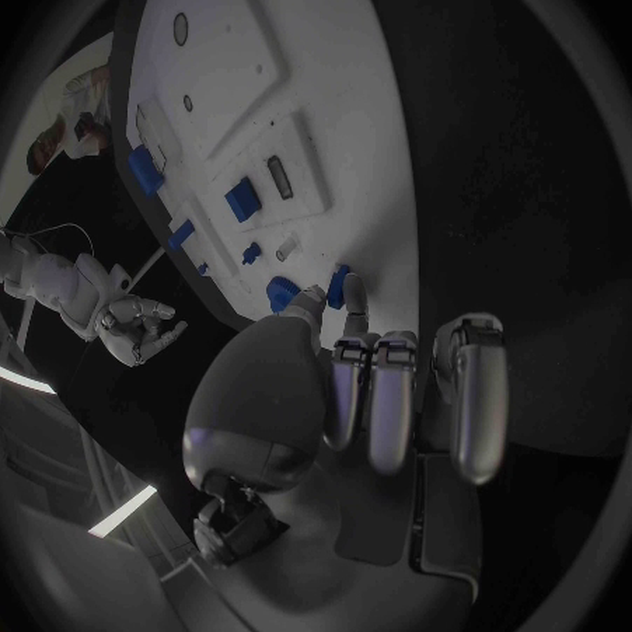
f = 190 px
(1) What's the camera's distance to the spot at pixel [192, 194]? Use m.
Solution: 0.194 m
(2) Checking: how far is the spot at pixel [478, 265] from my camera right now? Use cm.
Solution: 9.2 cm
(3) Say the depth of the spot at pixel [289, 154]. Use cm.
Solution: 9.9 cm
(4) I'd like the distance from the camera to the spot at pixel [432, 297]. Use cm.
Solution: 13.0 cm
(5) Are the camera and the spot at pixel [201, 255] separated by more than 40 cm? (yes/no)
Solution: No
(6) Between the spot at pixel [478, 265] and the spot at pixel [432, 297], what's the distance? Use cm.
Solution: 4.3 cm
